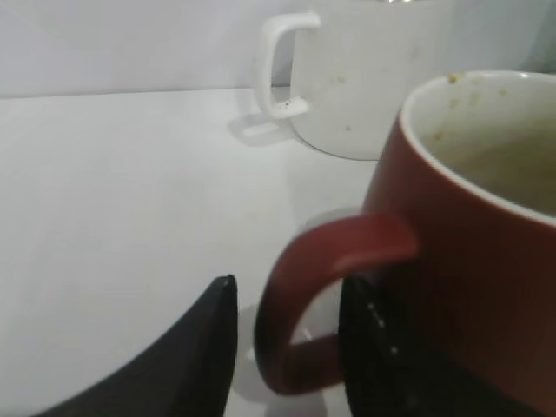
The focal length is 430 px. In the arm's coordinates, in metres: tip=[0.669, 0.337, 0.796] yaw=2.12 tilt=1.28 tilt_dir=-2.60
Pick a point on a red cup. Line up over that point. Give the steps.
Red cup: at (486, 287)
Going straight down, the gripper lands at: (287, 320)
Gap right in the image: about 0.039 m
Gap up in the image: about -0.015 m (measured in the arm's xy plane; from this camera angle, the point appears above the landing spot)
Image right, in the arm's axes = (cos(yaw), sin(yaw)) = (cos(2.12), sin(2.12)) = (-0.522, 0.853)
Image up, in the arm's axes = (-sin(yaw), cos(yaw)) = (-0.853, -0.522)
Move = gap right * image right + gap up * image up = 0.039 * (-0.522, 0.853) + (-0.015) * (-0.853, -0.522) = (-0.008, 0.041) m
New position = tip + move = (0.669, 0.337) + (-0.008, 0.041) = (0.661, 0.378) m
Length of the move = sqrt((-0.008)^2 + 0.041^2) = 0.042 m
Lined up before the move (within 0.02 m)? 0.042 >= 0.02, so no
